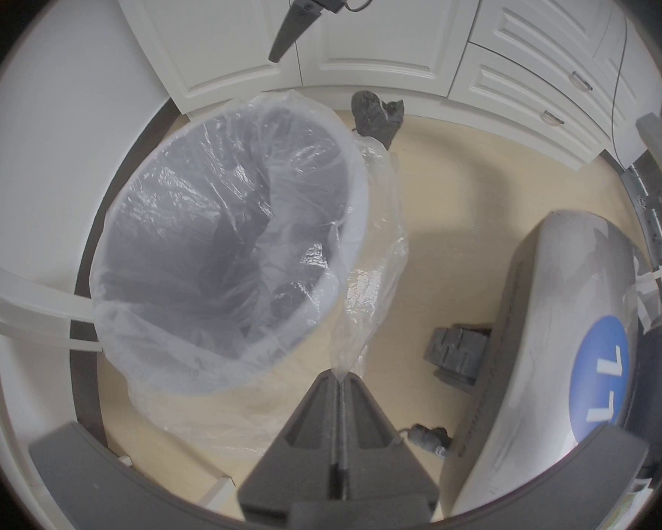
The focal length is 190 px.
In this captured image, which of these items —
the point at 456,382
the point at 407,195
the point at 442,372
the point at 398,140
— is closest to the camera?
the point at 456,382

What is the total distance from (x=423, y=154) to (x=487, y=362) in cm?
48.4

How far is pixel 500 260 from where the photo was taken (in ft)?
1.077

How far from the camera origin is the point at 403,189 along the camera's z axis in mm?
387

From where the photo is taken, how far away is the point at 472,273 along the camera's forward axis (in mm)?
323

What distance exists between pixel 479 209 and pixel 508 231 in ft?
0.301

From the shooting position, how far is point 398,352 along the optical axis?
0.940 ft

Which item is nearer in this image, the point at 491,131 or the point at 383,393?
the point at 383,393

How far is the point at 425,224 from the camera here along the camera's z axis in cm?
35.8

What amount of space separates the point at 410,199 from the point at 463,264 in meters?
0.170

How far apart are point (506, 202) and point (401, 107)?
0.362 m

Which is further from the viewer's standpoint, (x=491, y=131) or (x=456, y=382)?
(x=491, y=131)

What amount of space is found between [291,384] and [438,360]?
208mm

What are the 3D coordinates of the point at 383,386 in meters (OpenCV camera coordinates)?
(0.083, 0.195, 0.270)

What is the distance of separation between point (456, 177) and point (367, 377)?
0.483 m

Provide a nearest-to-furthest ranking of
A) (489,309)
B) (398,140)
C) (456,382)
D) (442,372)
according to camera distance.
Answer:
1. (456,382)
2. (442,372)
3. (489,309)
4. (398,140)

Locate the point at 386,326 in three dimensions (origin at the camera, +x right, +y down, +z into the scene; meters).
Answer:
(0.091, 0.102, 0.302)

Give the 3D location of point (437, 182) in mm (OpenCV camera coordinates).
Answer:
(244, -194, 393)

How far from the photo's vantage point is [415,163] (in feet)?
1.356

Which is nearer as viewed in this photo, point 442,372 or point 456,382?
point 456,382

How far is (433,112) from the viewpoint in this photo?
457 millimetres

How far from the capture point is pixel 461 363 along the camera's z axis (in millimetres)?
173

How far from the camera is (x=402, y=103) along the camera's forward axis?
0.268 m
